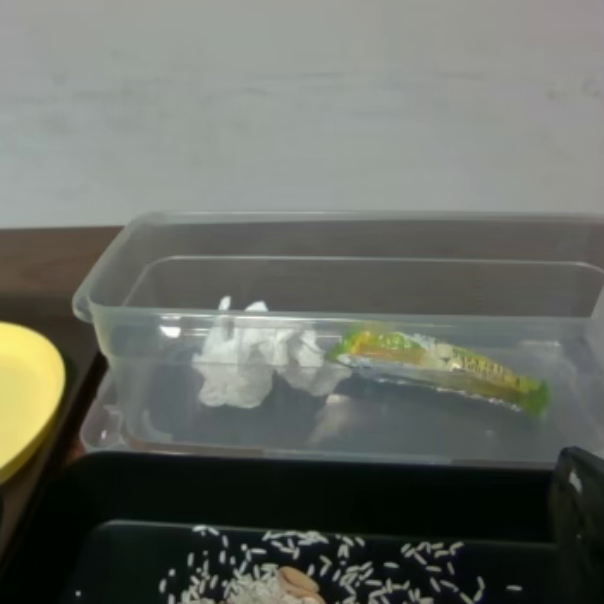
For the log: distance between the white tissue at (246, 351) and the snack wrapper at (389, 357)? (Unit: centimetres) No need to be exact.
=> 7
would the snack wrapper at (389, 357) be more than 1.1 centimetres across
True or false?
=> True
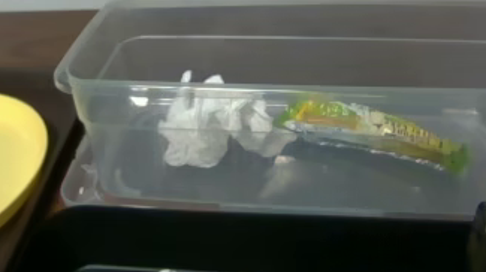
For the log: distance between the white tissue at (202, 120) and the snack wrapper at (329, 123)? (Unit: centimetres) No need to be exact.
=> 7
